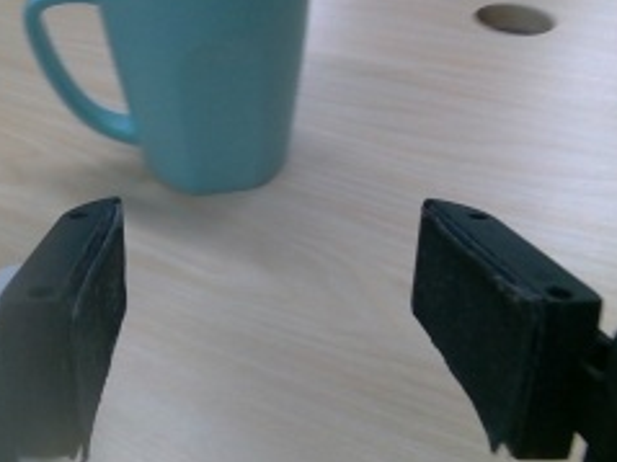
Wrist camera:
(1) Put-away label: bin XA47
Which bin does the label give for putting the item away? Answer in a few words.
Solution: Bin XA47
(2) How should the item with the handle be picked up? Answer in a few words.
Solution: Grip gently and keep it upright.
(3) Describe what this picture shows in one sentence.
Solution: A teal mug stands on a light wood-grain surface, with two dark gripper fingers open in the foreground.
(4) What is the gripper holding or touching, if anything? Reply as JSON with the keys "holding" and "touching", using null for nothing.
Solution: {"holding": null, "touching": null}
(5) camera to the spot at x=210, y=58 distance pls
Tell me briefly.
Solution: Its depth is about 19.8 centimetres.
